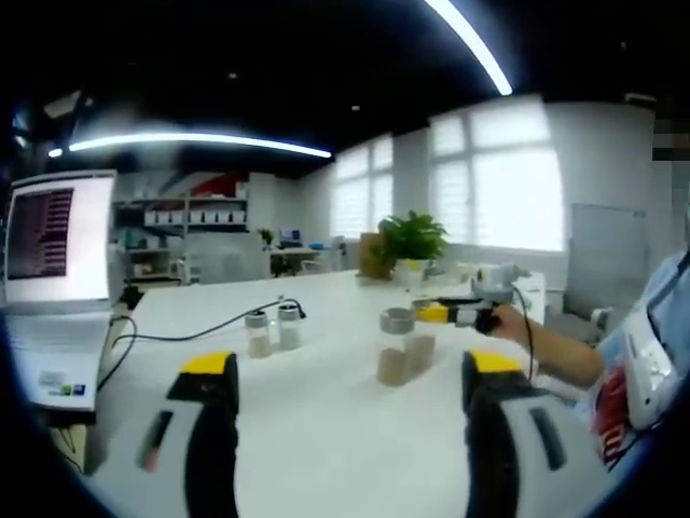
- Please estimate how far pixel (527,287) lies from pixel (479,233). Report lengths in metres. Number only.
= 1.482
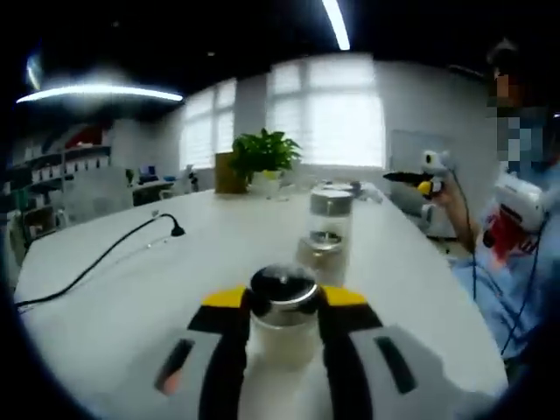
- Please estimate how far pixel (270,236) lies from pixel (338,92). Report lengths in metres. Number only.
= 2.557
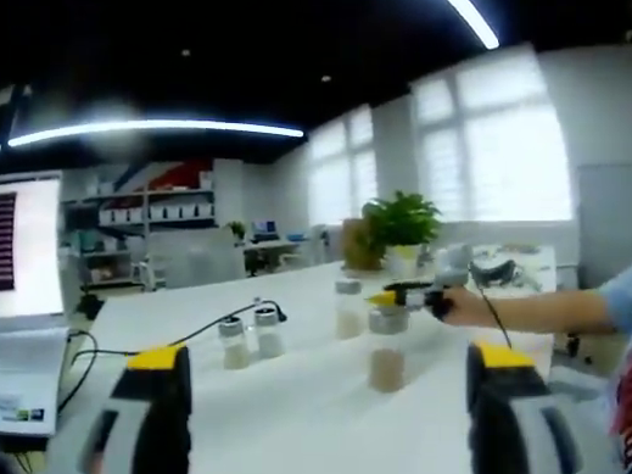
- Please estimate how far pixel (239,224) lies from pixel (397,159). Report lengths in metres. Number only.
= 2.231
